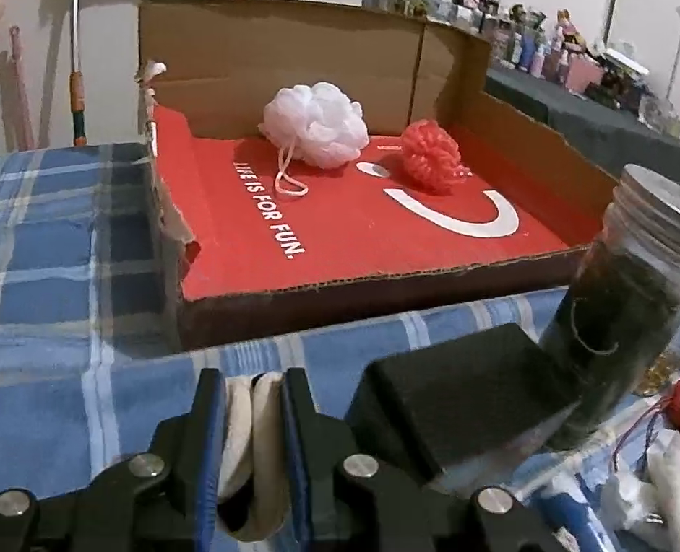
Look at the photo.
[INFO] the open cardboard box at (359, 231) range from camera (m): 0.30
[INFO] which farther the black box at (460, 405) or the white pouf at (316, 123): white pouf
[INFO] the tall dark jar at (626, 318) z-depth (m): 0.15
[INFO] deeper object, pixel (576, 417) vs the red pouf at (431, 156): red pouf at (431, 156)
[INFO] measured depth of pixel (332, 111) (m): 0.34
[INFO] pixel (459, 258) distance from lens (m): 0.30
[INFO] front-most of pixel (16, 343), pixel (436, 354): pixel (436, 354)
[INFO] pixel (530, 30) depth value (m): 1.27
